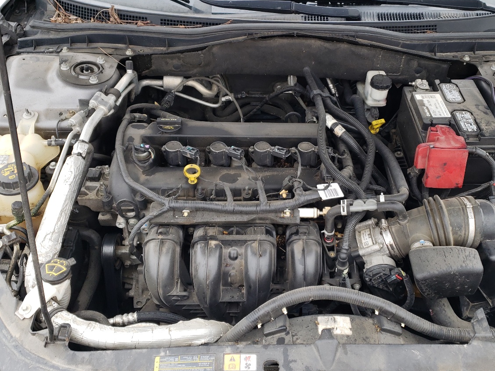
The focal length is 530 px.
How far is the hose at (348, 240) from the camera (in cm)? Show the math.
Edges: (358, 211), (336, 276)
Real span ≈ 13.5 cm
Span in the image = √((358 - 336)² + (276 - 211)²) = 69 px
Depth = focal length · real span / span in the image = 530 · 13.5 / 69 = 103.7 cm
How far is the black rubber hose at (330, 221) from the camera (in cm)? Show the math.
Edges: (339, 204), (326, 234)
Real span ≈ 6.4 cm
Span in the image = √((339 - 326)² + (234 - 204)²) = 33 px
Depth = focal length · real span / span in the image = 530 · 6.4 / 33 = 102.8 cm
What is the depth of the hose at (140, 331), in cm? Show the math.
Edges: (51, 320), (227, 331)
Real span ≈ 29.3 cm
Span in the image = √((227 - 51)² + (331 - 320)²) = 176 px
Depth = focal length · real span / span in the image = 530 · 29.3 / 176 = 88.2 cm
